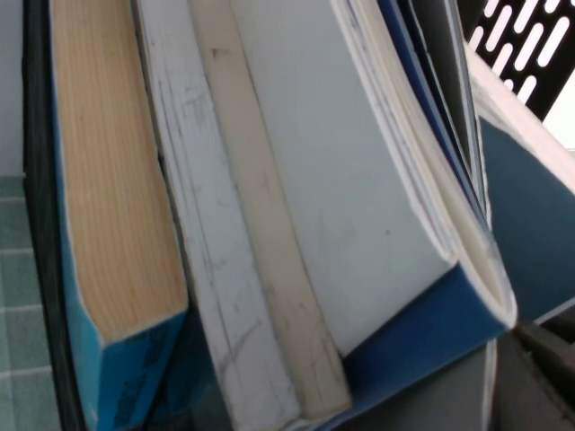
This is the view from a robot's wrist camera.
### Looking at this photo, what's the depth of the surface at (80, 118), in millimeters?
About 146mm.

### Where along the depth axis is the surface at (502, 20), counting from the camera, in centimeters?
33.5cm from the camera.

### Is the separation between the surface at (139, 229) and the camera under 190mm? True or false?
true

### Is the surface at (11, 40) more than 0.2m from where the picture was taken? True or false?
true

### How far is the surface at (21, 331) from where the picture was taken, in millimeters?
I'd estimate 356mm.

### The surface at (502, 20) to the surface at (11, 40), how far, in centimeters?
Best guess: 28.7cm.

